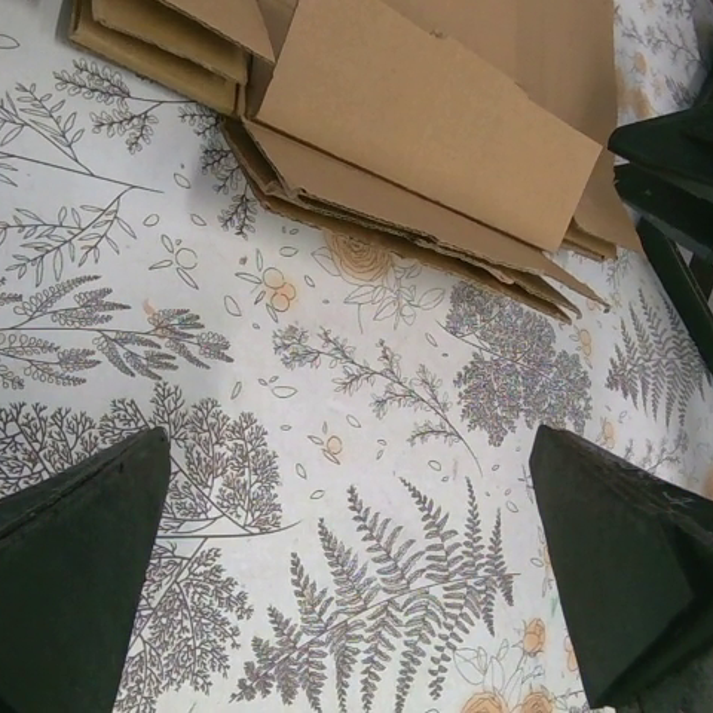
the cardboard seen at (407, 107) depth along approach from fingertips: 0.17 m
the cardboard seen at (407, 107) lateral position vs fingertips: 0.02 m right
